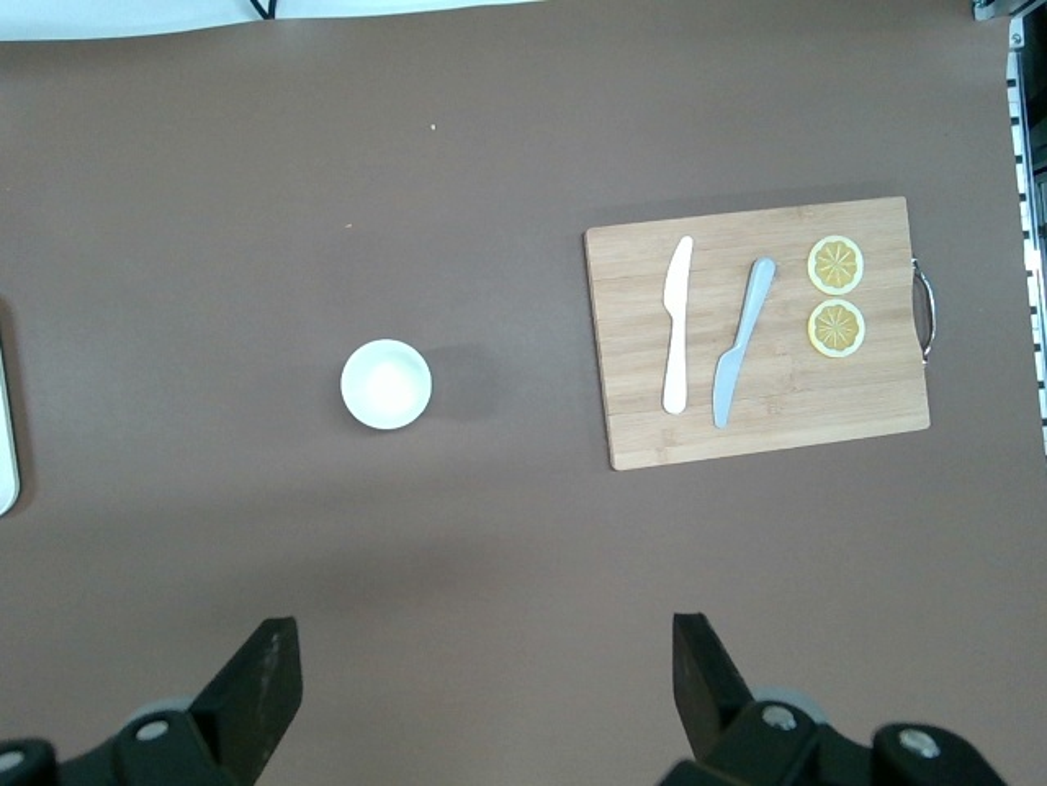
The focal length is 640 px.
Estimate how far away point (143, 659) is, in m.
0.61
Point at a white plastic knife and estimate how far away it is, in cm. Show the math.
Location: (674, 392)
Edge pixels: (672, 413), (679, 241)
Size in pixels = sqrt((679 - 672)^2 + (413 - 241)^2) = 172 px
Real size: about 16.7 cm
Distance = focal length * real size / size in pixels = 640 * 16.7 / 172 = 62.1 cm
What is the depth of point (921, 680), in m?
0.65
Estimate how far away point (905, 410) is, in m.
0.64
